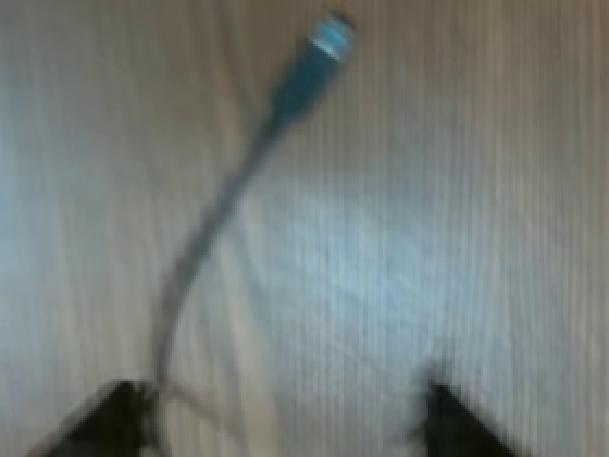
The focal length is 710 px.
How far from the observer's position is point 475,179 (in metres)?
0.276

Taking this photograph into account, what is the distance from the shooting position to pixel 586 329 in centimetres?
29.3

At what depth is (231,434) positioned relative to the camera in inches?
11.55

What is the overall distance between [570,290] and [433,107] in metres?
0.094

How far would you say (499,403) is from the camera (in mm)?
298

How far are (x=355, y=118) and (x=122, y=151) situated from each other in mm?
89

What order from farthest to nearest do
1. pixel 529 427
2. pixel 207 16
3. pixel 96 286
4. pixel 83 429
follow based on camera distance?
1. pixel 529 427
2. pixel 96 286
3. pixel 207 16
4. pixel 83 429

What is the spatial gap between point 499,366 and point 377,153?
102 mm

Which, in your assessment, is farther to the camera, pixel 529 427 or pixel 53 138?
pixel 529 427

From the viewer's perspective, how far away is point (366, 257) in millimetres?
280

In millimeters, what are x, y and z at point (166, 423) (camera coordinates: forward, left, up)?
(290, 56, -78)

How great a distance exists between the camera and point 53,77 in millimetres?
256

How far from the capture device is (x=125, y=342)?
281 millimetres

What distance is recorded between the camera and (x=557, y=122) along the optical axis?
273 millimetres

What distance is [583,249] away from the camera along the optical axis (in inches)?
11.23

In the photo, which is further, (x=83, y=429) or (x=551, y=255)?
(x=551, y=255)

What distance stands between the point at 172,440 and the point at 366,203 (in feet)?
0.406

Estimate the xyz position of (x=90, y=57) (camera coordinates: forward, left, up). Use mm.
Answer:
(256, 79, 63)

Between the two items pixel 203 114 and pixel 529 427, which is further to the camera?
pixel 529 427

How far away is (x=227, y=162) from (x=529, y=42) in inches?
4.87

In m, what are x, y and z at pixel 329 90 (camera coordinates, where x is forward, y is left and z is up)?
(0.264, -0.009, 0.052)

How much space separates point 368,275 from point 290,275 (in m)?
0.031

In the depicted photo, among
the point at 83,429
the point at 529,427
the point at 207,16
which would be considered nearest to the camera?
the point at 83,429
